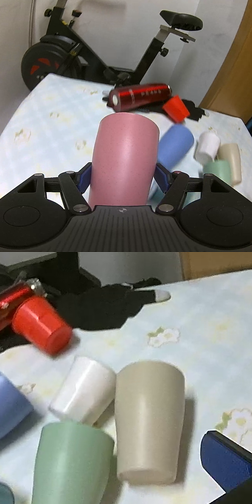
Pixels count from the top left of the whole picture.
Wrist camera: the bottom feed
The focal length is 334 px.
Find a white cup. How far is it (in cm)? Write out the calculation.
Pixel: (84, 390)
Opposite edges: (64, 382), (107, 406)
Size in the image = sqrt((107 - 64)**2 + (406 - 382)**2) = 49 px
Physical size ~ 5.4 cm
Depth = focal length * physical size / size in the image = 334 * 5.4 / 49 = 36.8 cm
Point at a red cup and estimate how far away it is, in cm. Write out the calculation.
Pixel: (42, 325)
Opposite edges: (20, 305), (64, 349)
Size in the image = sqrt((64 - 20)**2 + (349 - 305)**2) = 62 px
Physical size ~ 9.1 cm
Depth = focal length * physical size / size in the image = 334 * 9.1 / 62 = 49.0 cm
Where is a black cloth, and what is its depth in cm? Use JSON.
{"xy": [109, 308], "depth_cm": 51.8}
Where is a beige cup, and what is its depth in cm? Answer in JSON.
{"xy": [149, 419], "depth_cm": 29.9}
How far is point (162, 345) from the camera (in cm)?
44.2
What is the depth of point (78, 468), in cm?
27.9
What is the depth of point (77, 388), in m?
0.349
